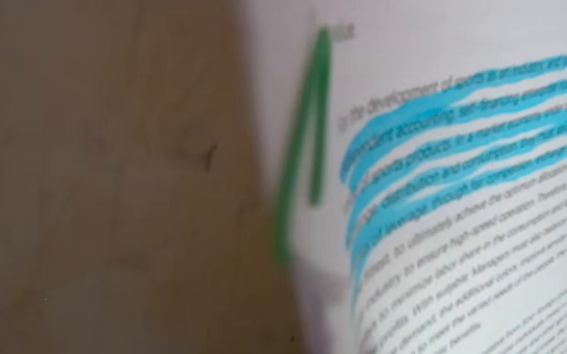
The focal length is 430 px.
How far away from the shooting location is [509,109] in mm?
94

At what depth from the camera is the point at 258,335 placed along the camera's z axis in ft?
0.275

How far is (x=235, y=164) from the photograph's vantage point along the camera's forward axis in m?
0.071

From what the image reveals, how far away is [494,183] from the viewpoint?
10.1 centimetres

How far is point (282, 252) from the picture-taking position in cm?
8.0

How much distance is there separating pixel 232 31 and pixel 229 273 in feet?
0.122

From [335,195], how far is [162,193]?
30 millimetres

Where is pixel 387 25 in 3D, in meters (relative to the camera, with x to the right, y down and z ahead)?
(0.018, -0.024, 0.071)

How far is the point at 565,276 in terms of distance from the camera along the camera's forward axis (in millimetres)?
139

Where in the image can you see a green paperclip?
(304, 140)

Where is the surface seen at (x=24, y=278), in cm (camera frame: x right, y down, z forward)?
(-3.2, 1.2, 6.2)

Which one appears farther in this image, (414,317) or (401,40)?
(414,317)

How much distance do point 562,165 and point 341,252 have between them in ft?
0.254

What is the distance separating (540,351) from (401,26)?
135 mm

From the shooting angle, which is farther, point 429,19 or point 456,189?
point 456,189

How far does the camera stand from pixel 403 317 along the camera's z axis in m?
0.102

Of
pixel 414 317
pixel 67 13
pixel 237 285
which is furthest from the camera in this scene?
pixel 414 317

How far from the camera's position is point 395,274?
0.096 metres
